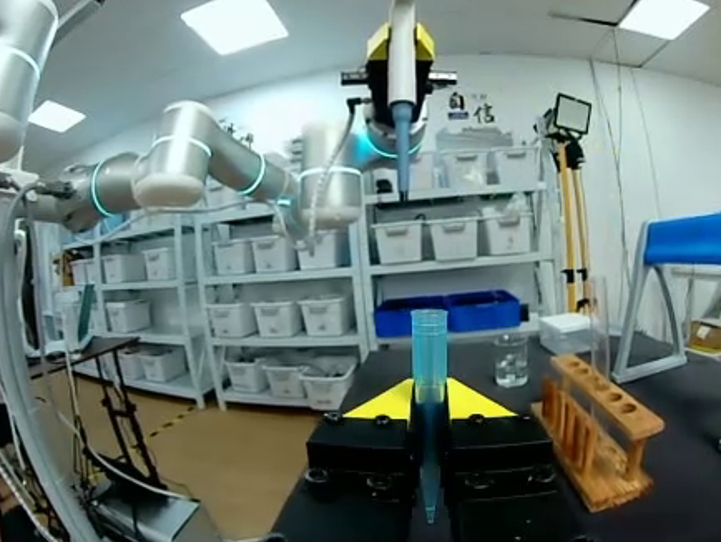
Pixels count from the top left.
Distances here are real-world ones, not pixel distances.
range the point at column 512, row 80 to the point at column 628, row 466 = 2.90 m
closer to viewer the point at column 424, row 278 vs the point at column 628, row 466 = the point at column 628, row 466
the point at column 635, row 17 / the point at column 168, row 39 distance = 3.43 m
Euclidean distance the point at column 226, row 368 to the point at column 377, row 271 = 1.48 m
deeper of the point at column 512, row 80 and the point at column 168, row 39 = the point at column 512, row 80
